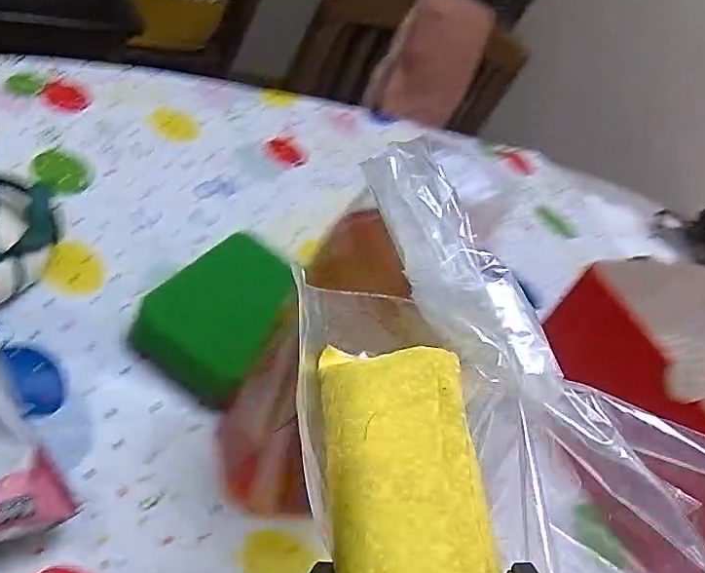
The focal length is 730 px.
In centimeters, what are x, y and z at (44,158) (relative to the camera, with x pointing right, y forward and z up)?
(-21.3, 46.9, 9.4)

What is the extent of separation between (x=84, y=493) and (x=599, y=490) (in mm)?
231

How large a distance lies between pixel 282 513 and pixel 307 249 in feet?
0.744

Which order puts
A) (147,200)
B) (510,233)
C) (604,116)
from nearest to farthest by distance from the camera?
(147,200)
(510,233)
(604,116)

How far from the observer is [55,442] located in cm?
31.7

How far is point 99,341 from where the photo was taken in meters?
0.374

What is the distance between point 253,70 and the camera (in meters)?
2.325

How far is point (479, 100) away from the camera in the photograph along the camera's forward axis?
1355 mm

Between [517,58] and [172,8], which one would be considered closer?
[517,58]

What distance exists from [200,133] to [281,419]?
0.341 m

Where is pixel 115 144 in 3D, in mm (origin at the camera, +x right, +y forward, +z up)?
(-175, 515, 108)

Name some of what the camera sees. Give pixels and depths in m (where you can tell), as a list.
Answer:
- open red box [674,361]
- clear plastic bag [489,331]
- green block [226,317]: 0.387 m
- yellow sponge block [411,477]: 0.147 m

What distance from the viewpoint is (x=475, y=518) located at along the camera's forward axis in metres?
0.138

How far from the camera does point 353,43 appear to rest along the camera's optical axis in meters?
1.199

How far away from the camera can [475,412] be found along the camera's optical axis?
17.7cm

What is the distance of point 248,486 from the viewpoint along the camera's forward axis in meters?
0.328

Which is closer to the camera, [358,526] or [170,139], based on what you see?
[358,526]

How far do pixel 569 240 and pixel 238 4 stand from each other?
64.27 inches
